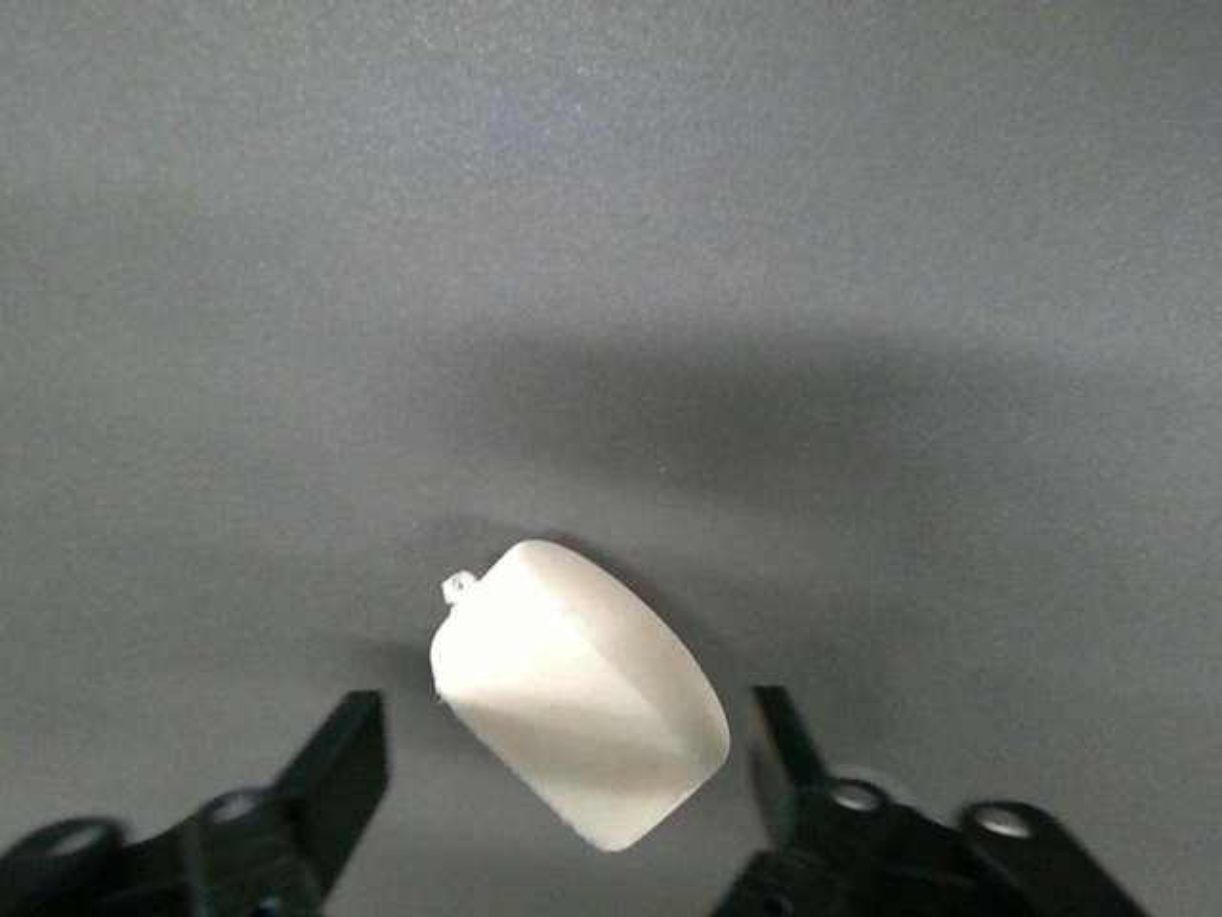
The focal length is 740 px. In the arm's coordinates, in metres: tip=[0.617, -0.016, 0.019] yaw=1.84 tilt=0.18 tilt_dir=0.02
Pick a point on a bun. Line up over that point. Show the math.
Bun: pixel (573, 717)
Where the gripper would land: (570, 746)
Offset right in the picture ≈ 0.003 m
Offset up in the picture ≈ 0.018 m
Picture right, in the arm's axes = (cos(yaw), sin(yaw)) = (cos(1.84), sin(1.84)) = (-0.266, 0.964)
Picture up, in the arm's axes = (-sin(yaw), cos(yaw)) = (-0.964, -0.266)
Move = offset right × picture right + offset up × picture up = 0.003 × (-0.266, 0.964) + 0.018 × (-0.964, -0.266) = (-0.018, -0.002) m
New position = tip + move = (0.617, -0.016) + (-0.018, -0.002) = (0.599, -0.018) m
Distance to move = √((-0.018)² + (-0.002)²) = 0.018 m
Already lined up (within 0.02 m)? 0.018 < 0.02, so yes
